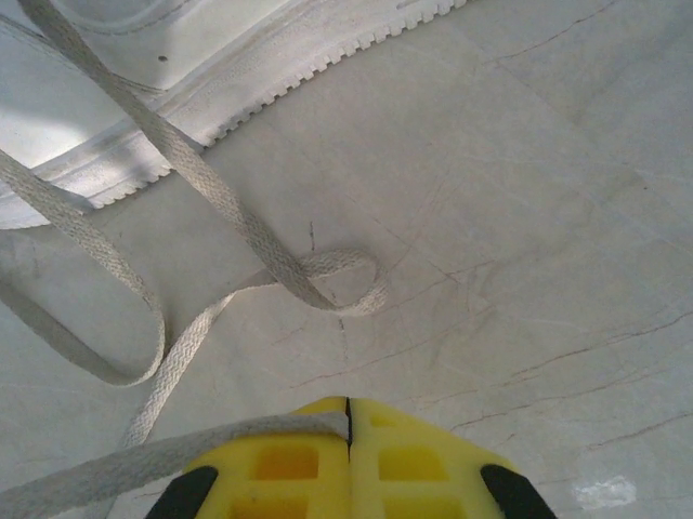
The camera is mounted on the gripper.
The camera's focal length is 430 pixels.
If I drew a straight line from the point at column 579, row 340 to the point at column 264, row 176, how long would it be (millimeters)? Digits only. 106
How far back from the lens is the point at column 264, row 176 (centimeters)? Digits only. 13.9
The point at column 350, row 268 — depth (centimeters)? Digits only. 13.3
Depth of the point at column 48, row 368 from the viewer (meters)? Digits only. 0.163
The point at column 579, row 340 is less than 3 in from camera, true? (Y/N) N
